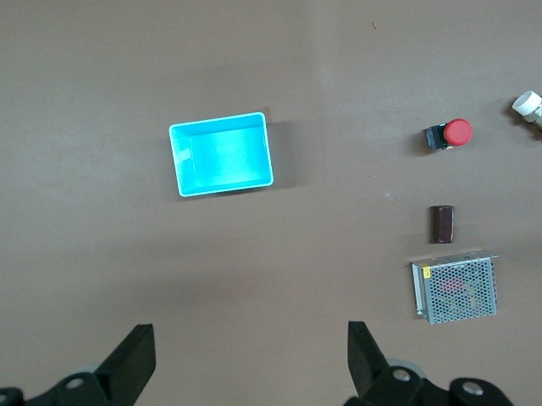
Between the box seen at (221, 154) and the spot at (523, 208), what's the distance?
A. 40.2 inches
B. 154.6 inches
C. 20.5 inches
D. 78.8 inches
C
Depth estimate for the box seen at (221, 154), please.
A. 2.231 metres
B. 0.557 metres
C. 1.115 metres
B
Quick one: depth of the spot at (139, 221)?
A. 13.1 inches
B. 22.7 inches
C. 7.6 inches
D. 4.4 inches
B
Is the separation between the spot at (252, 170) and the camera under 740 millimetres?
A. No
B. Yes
B
